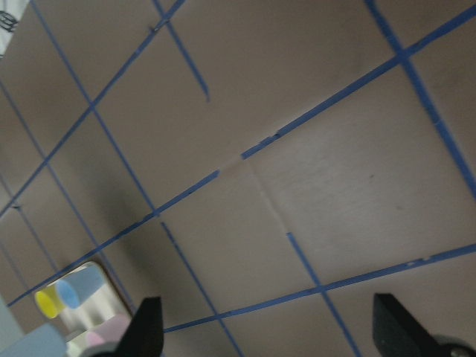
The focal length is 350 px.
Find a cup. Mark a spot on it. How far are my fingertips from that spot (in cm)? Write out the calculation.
Where the fingertips would meet: pixel (265, 303), depth ≈ 16.0 cm
Cup: pixel (79, 284), depth ≈ 76.3 cm
Forward = object depth − fingertip depth = 76.3 − 16.0 = 60.3 cm
Right of the fingertips ≈ -36.4 cm
Down from the fingertips ≈ 17.5 cm
Straight-line distance = √(forward² + right² + down²) = √(60.3² + (-36.4)² + 17.5²) = 72.6 cm
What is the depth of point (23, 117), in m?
0.763
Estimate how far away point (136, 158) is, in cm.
64.0
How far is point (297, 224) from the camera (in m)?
0.520
